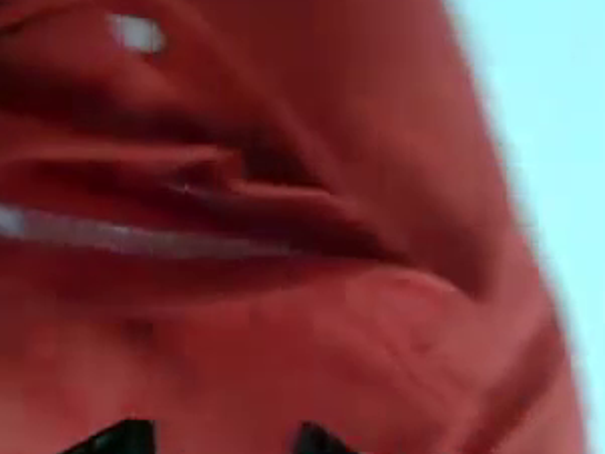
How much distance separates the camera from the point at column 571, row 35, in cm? Approximately 18.2 cm.
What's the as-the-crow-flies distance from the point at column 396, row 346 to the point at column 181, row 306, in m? I get 0.038 m.
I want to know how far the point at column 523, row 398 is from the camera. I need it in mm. About 167 mm.
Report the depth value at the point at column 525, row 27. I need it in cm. 17.7 cm.
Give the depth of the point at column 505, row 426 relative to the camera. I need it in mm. 165 mm or so.
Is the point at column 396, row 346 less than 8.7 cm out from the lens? no
